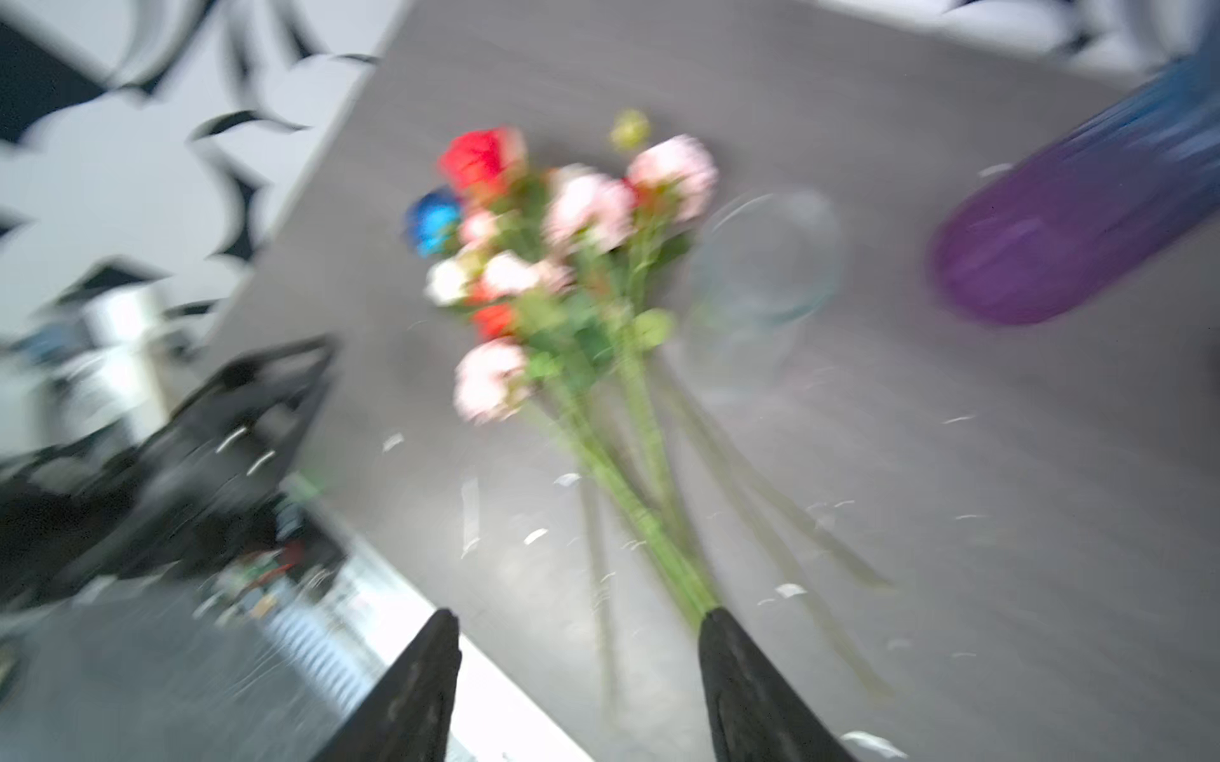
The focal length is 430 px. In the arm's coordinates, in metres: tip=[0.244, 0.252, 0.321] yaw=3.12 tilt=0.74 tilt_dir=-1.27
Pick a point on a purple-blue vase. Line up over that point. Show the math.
Purple-blue vase: at (1010, 236)
Spot straight below the gripper: (676, 522)
Error right in the image ≈ 0.238 m
Error up in the image ≈ 0.183 m
Image right, in the arm's axes = (cos(yaw), sin(yaw)) = (cos(3.12), sin(3.12)) = (-1.000, 0.022)
Image up, in the arm's axes = (-sin(yaw), cos(yaw)) = (-0.022, -1.000)
Move = error right · image right + error up · image up = 0.238 · (-1.000, 0.022) + 0.183 · (-0.022, -1.000) = (-0.242, -0.178) m
New position = tip + move = (0.244, 0.252) + (-0.242, -0.178) = (0.002, 0.074) m
Length of the move = √((-0.242)² + (-0.178)²) = 0.300 m
Lined up before moving (within 0.02 m)? 0.300 ≥ 0.02, so no
